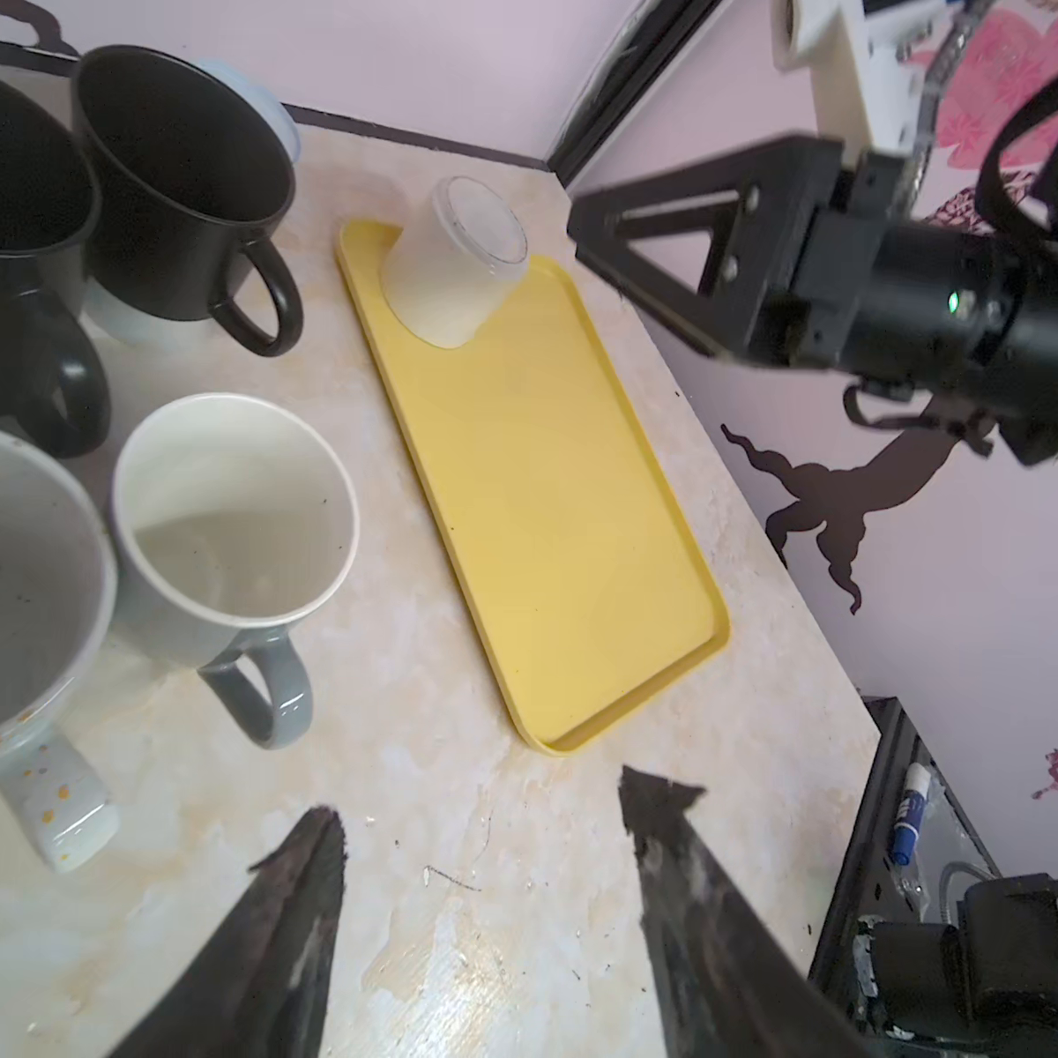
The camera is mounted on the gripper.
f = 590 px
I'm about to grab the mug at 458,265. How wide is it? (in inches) 3.3 inches
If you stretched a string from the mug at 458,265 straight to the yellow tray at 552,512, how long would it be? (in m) 0.179 meters
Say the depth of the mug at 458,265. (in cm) 39.4 centimeters
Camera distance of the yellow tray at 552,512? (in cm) 45.3 centimeters
